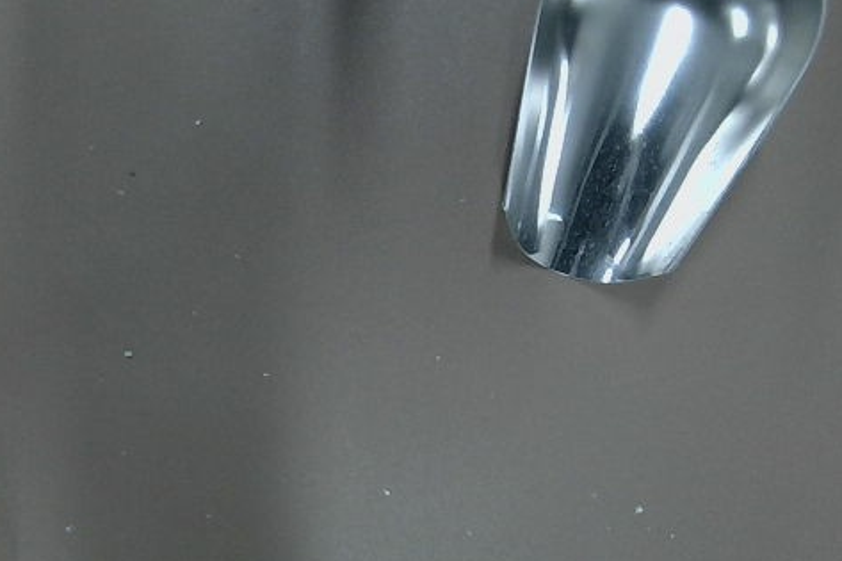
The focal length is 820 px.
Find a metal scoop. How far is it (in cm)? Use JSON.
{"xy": [680, 22], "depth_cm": 29.8}
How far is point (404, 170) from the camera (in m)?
0.329
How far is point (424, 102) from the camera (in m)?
0.328
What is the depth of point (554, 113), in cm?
30.6
